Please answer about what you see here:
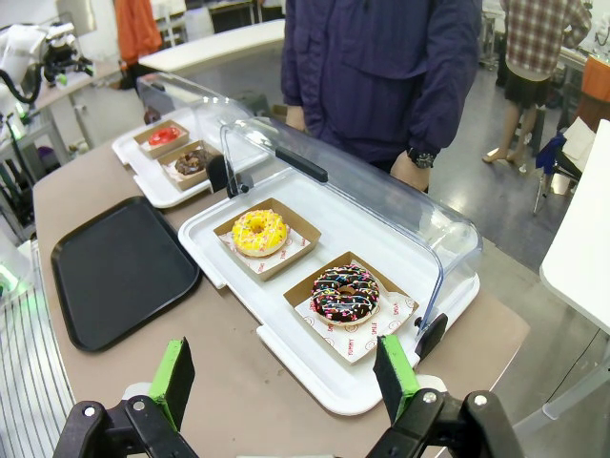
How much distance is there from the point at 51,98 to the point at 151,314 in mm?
1939

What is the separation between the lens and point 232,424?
37.5cm

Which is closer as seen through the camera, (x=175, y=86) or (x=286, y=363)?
(x=286, y=363)

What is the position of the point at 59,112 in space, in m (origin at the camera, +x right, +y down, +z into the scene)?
(-2.278, -1.149, 2.467)

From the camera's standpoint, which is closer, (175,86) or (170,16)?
(175,86)

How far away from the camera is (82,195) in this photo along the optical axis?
758mm

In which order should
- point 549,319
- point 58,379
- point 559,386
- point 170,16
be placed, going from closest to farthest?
point 58,379
point 559,386
point 549,319
point 170,16

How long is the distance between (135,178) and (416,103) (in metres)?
0.651

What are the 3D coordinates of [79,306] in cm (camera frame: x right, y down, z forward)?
(-40.3, 12.6, 51.4)

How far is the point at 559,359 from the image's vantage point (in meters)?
1.168

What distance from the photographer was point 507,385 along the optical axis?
114.4 cm

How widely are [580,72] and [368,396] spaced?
3201 millimetres

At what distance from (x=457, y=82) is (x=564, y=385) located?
1335 millimetres

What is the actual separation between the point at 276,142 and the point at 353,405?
34.9 centimetres

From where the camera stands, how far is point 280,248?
57.4 centimetres

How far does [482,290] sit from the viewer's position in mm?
486

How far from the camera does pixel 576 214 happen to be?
0.596 metres

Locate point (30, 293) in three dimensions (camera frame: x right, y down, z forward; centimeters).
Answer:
(-74.4, 15.4, 70.9)

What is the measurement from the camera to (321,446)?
13.82 inches

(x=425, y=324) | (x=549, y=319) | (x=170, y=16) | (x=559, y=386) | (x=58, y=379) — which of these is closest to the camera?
(x=425, y=324)

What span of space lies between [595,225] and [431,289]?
0.464 metres

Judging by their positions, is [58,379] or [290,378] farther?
[58,379]

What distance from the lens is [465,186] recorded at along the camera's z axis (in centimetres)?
212.3
